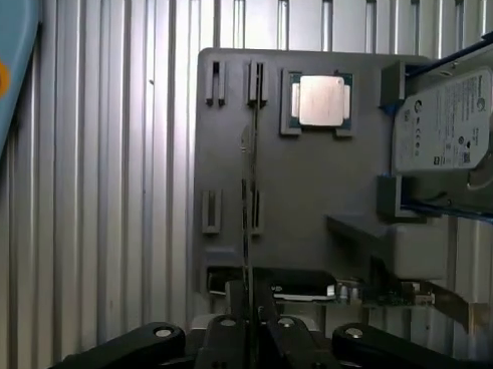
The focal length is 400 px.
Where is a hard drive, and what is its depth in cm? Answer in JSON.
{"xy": [448, 137], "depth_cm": 26.5}
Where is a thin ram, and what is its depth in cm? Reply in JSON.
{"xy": [254, 152], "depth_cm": 34.7}
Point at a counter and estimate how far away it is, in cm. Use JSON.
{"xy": [118, 189], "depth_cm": 35.4}
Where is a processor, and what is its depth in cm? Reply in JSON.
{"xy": [320, 101], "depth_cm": 33.4}
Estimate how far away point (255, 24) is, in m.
0.353
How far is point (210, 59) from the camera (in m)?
0.347
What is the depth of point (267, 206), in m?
0.349
